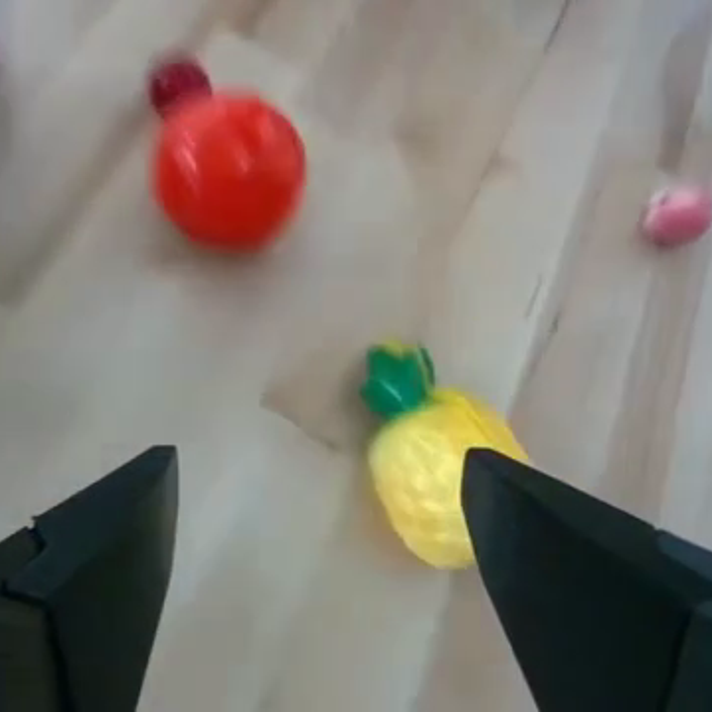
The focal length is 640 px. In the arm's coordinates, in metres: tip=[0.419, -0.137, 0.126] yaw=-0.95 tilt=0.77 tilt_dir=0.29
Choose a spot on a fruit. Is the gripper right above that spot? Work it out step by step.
Fruit: pixel (230, 167)
Going straight down, the gripper lands at: (196, 540)
Gap right in the picture ≈ -0.002 m
Gap up in the picture ≈ 0.112 m
Picture right, in the arm's axes = (cos(yaw), sin(yaw)) = (cos(-0.95), sin(-0.95)) = (0.582, -0.813)
Picture up, in the arm's axes = (-sin(yaw), cos(yaw)) = (0.813, 0.582)
Move = gap right × picture right + gap up × picture up = -0.002 × (0.582, -0.813) + 0.112 × (0.813, 0.582) = (0.090, 0.067) m
Goal = tip + move = (0.419, -0.137) + (0.090, 0.067) = (0.509, -0.070) m
Distance to move = √(0.090² + 0.067²) = 0.112 m
Lined up (within 0.02 m)? 0.112 ≥ 0.02, so no
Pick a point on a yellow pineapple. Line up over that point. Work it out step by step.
Yellow pineapple: pixel (442, 424)
Going straight down, the gripper lands at: (196, 540)
Gap right in the picture ≈ 0.067 m
Gap up in the picture ≈ 0.032 m
Picture right, in the arm's axes = (cos(yaw), sin(yaw)) = (cos(-0.95), sin(-0.95)) = (0.582, -0.813)
Picture up, in the arm's axes = (-sin(yaw), cos(yaw)) = (0.813, 0.582)
Move = gap right × picture right + gap up × picture up = 0.067 × (0.582, -0.813) + 0.032 × (0.813, 0.582) = (0.065, -0.036) m
Goal = tip + move = (0.419, -0.137) + (0.065, -0.036) = (0.484, -0.173) m
Distance to move = √(0.065² + (-0.036)²) = 0.074 m
Lined up before moving (within 0.02 m)? 0.074 ≥ 0.02, so no
